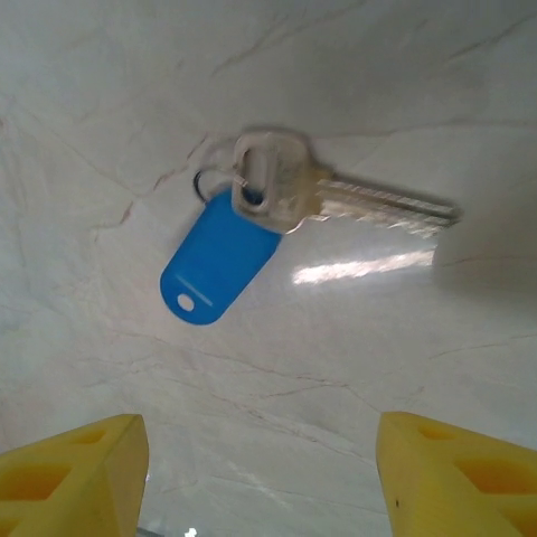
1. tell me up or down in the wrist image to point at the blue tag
up
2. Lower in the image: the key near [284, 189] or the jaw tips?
The jaw tips.
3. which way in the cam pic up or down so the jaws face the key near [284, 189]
up
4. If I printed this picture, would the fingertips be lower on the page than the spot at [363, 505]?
No.
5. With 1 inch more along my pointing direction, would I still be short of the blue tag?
Yes.
